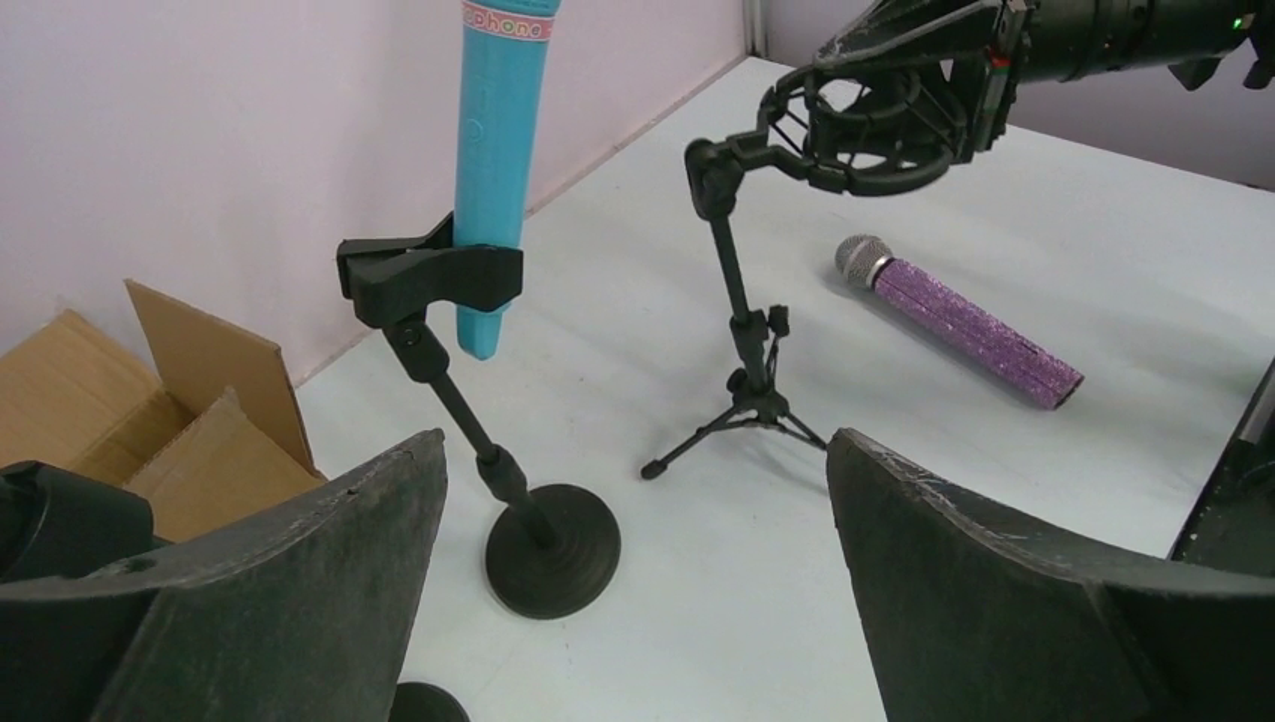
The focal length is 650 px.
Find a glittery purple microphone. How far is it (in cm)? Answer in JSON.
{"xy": [963, 324], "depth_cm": 55.6}
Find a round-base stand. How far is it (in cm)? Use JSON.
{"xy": [549, 549], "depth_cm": 50.4}
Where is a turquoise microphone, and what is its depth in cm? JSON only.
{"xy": [496, 166], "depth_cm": 28.4}
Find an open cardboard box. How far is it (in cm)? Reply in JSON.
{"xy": [136, 406], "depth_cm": 53.0}
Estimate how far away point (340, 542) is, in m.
0.097
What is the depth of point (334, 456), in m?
0.622
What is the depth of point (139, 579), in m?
0.066
